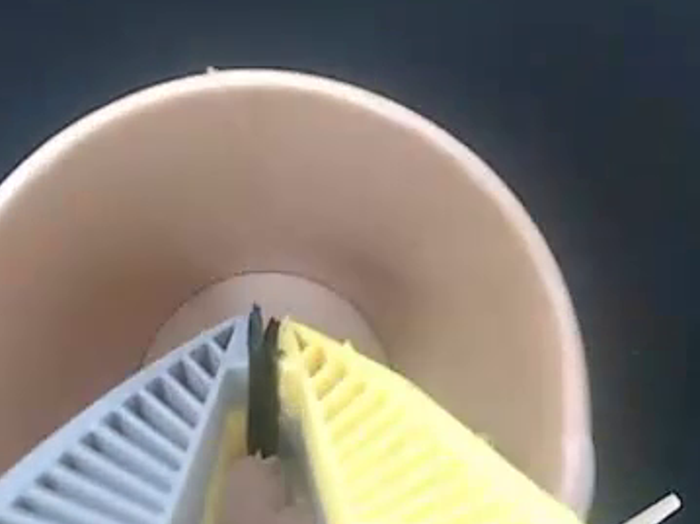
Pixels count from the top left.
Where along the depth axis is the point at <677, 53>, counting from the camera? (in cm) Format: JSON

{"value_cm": 32.8}

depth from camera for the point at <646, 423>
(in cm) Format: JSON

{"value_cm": 29.2}

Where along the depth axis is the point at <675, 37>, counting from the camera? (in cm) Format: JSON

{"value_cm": 33.0}

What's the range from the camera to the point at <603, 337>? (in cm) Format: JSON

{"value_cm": 29.8}

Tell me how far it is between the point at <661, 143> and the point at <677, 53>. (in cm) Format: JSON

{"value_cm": 3.8}

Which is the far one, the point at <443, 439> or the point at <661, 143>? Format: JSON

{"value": "point at <661, 143>"}

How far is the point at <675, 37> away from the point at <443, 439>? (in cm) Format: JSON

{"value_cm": 27.4}

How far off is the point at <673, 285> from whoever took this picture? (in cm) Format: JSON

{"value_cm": 30.4}

